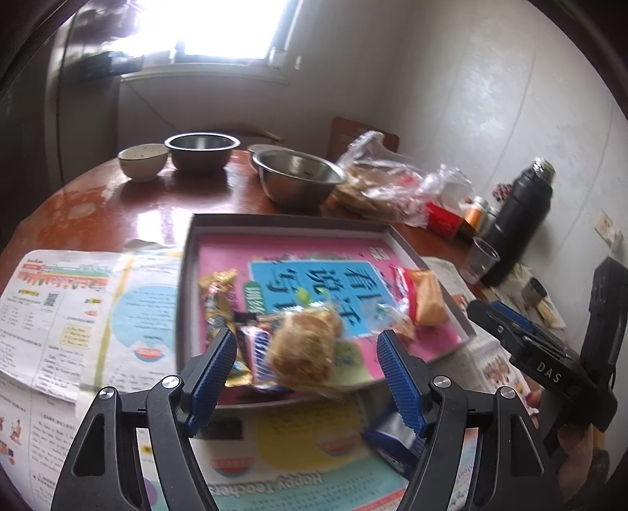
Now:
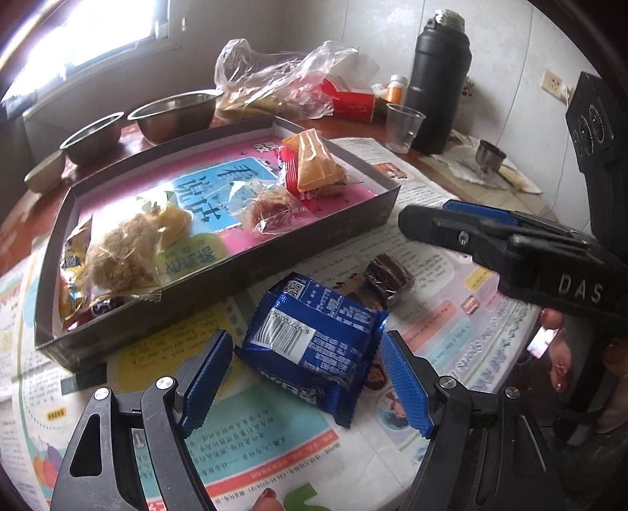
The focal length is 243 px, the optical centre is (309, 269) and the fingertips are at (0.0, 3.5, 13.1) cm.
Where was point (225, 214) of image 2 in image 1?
[357, 322]
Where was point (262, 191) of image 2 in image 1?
[396, 319]
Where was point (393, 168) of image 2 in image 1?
[464, 300]
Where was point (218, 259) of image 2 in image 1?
[356, 364]
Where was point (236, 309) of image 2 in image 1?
[361, 404]
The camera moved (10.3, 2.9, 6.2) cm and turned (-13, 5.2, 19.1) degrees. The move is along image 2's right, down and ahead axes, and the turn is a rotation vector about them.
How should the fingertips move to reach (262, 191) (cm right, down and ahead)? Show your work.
Same point in image 1: (396, 319)
Lens distortion: too large to triangulate
Estimated depth: about 16.2 cm
Right of the camera: about -3.3 cm
Down from the camera: about -5.4 cm
From the fingertips = (right, down, depth) - fingertips = (-3.3, -5.4, 16.2) - (0.0, 3.5, 13.1) = (-3.3, -8.9, 3.1) cm
Would the fingertips close on that exact spot? no
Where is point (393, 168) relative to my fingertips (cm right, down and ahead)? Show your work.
Same point in image 1: (464, 300)
Lens distortion: too large to triangulate
Estimated depth: about 29.9 cm
Right of the camera: about 11.6 cm
Down from the camera: about -13.9 cm
From the fingertips = (right, down, depth) - fingertips = (11.6, -13.9, 29.9) - (0.0, 3.5, 13.1) = (11.6, -17.4, 16.8) cm
Would the fingertips close on that exact spot? no
